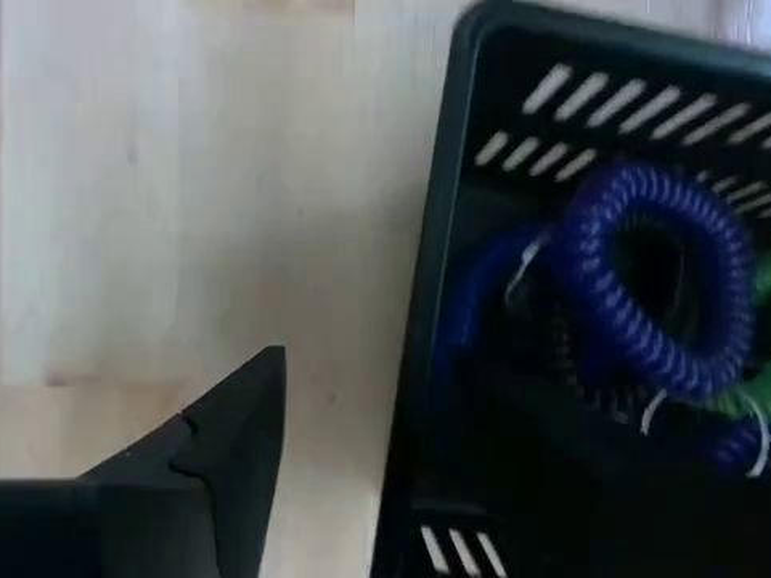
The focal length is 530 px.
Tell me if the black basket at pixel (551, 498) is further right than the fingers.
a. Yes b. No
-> a.
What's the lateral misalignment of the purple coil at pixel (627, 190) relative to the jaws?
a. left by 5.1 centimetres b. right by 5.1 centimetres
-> b.
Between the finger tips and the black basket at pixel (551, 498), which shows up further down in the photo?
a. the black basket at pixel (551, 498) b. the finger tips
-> a.
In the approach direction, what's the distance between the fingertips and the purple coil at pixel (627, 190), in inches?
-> 0.5 inches
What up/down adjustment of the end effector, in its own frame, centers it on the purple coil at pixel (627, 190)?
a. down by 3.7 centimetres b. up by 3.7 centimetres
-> b.
